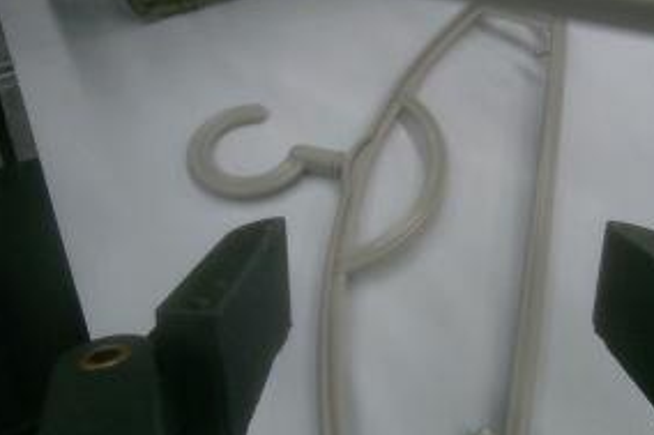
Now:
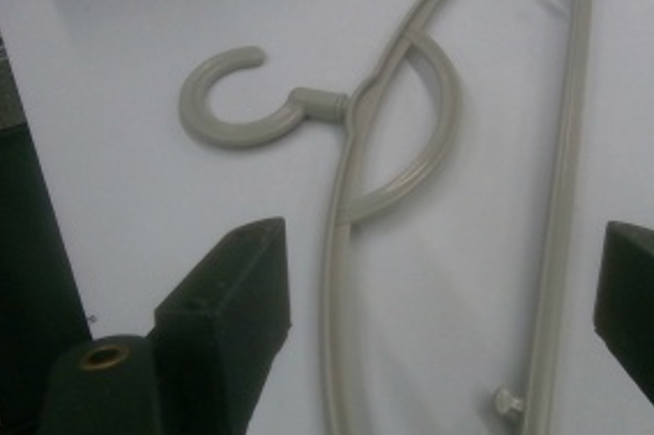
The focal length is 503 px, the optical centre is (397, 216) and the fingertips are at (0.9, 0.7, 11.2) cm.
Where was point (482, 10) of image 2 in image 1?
[467, 76]
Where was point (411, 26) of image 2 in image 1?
[402, 89]
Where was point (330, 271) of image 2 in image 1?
[327, 317]
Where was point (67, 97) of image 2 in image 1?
[80, 147]
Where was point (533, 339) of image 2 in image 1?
[511, 382]
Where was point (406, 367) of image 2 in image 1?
[395, 408]
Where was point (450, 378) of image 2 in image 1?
[435, 418]
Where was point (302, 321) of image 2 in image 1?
[301, 362]
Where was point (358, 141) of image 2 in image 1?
[353, 195]
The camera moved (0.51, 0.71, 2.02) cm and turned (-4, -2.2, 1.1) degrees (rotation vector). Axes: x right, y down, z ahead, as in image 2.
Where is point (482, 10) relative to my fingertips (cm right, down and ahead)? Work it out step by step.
Same point in image 1: (467, 76)
Lens distortion: small
With the camera's turn undone = (467, 76) rotated by (4, 2.2, -1.1) degrees = (485, 35)
Shift in y = 35 − 10 = 25 px
Pixels from centre = 35 − 216 = -181 px
Depth = (focal length × move down − pixels from centre × move ahead) ÷ shift = (503 × 0.71 − (-181) × 2.02) ÷ 25 = (357.13 − (-365.62)) ÷ 25 = 722.75 ÷ 25 = 28.9 cm
Right of the camera = (x − centre x) × depth ÷ focal length = (482 − 397) × 28.9 ÷ 503 = 4.9 cm
Down from the camera = (y − centre y) × depth ÷ focal length = (10 − 216) × 28.9 ÷ 503 = -11.8 cm
From the fingertips = (right, down, depth) − fingertips = (4.9, -11.8, 28.9) − (0.9, 0.7, 11.2) = (4.0, -12.5, 17.7) cm
If I closed now, would that point be between the fingertips? no
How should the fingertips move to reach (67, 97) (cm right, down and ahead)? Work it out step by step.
Same point in image 1: (80, 147)
Lens distortion: small
With the camera's turn undone = (80, 147) rotated by (4, 2.2, -1.1) degrees = (101, 119)
Shift in x = 101 − 67 = 34 px
Pixels from centre = 101 − 397 = -296 px
Depth = (focal length × move right − pixels from centre × move ahead) ÷ shift = (503 × 0.51 − (-296) × 2.02) ÷ 34 = (256.53 − (-597.92)) ÷ 34 = 854.45 ÷ 34 = 25.1 cm
Right of the camera = (x − centre x) × depth ÷ focal length = (67 − 397) × 25.1 ÷ 503 = -16.5 cm
Down from the camera = (y − centre y) × depth ÷ focal length = (97 − 216) × 25.1 ÷ 503 = -5.9 cm
From the fingertips = (right, down, depth) − fingertips = (-16.5, -5.9, 25.1) − (0.9, 0.7, 11.2) = (-17.4, -6.6, 13.9) cm
If I closed now, would that point be between the fingertips? no
